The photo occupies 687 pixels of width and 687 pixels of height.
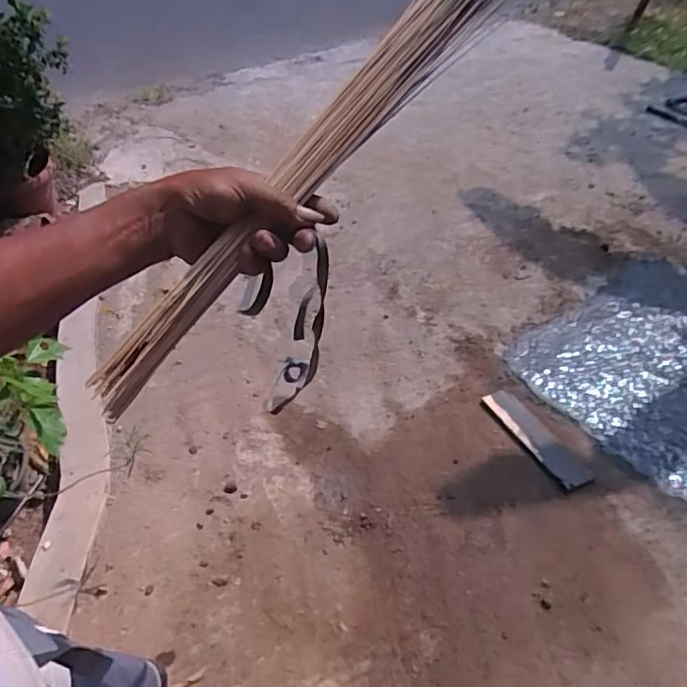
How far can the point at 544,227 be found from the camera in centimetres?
237.3

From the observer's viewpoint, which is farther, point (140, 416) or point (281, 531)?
point (140, 416)

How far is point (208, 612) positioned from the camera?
1294 millimetres

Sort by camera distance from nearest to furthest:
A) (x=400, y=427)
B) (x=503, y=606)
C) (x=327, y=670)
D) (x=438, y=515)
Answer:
(x=327, y=670), (x=503, y=606), (x=438, y=515), (x=400, y=427)

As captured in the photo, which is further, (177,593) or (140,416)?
(140,416)

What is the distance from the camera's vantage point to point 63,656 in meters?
0.467

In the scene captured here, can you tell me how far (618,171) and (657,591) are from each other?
6.071ft

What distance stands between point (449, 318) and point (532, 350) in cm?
29.1

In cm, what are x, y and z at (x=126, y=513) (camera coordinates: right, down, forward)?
(-59.1, 45.8, 145.4)

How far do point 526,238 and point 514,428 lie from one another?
0.950 metres

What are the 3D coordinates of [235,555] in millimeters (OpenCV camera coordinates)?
(-283, 539, 1411)

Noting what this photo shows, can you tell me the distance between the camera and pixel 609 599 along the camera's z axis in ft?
4.448

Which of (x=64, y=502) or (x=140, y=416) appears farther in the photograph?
(x=140, y=416)

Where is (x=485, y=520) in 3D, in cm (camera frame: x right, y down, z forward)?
(34.5, 44.4, 148.5)

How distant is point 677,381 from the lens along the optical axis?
1826 mm

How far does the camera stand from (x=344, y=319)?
2042 millimetres

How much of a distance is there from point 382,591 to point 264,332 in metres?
0.966

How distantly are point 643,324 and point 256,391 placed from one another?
128.9 centimetres

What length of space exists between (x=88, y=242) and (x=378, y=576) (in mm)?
1170

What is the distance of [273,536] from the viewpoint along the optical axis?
1.449 meters

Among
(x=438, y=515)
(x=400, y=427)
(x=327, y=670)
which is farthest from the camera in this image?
(x=400, y=427)

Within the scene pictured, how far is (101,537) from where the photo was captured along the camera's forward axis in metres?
1.385

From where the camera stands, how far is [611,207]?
2.431m
